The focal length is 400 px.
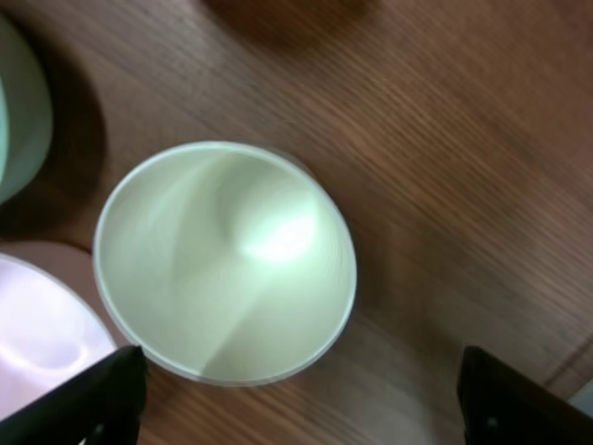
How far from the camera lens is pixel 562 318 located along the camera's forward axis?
0.203 meters

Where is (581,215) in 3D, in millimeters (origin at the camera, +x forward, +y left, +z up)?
(188, -137, 3)

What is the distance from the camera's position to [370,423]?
0.231 meters

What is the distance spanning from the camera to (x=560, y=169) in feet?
0.601

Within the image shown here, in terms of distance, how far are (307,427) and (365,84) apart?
0.192 meters

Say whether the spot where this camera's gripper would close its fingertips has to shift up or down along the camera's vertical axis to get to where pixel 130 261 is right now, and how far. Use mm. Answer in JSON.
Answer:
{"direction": "up", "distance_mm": 21}

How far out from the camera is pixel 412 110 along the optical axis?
0.181m

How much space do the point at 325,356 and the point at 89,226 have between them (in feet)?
0.471

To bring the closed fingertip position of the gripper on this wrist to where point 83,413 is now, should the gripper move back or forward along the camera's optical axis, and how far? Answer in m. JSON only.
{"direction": "back", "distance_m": 0.025}

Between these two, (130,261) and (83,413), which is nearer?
(83,413)

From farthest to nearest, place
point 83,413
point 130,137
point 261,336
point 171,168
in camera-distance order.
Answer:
point 130,137 → point 261,336 → point 171,168 → point 83,413

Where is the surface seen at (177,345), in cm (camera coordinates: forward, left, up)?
(13.6, 4.0, -4.2)

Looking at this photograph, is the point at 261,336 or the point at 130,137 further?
the point at 130,137

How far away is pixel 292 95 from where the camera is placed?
0.603ft

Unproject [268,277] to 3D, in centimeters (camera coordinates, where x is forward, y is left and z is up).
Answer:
(19.7, 1.3, -2.7)

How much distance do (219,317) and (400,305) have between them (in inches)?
3.87

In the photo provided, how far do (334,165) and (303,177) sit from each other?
8.3cm

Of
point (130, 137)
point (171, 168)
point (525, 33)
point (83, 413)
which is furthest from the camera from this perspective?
point (130, 137)

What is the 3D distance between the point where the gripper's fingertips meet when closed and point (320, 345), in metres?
0.028

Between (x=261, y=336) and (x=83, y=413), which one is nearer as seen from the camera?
(x=83, y=413)

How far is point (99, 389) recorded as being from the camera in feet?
0.246

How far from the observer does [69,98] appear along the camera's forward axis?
0.193 meters

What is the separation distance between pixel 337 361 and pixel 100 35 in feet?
0.658

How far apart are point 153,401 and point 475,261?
0.198m

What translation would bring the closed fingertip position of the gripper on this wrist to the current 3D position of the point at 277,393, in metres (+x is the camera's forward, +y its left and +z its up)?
(0.135, 0.012, -0.064)

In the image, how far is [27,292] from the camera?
22.4 centimetres

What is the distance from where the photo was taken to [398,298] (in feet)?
0.681
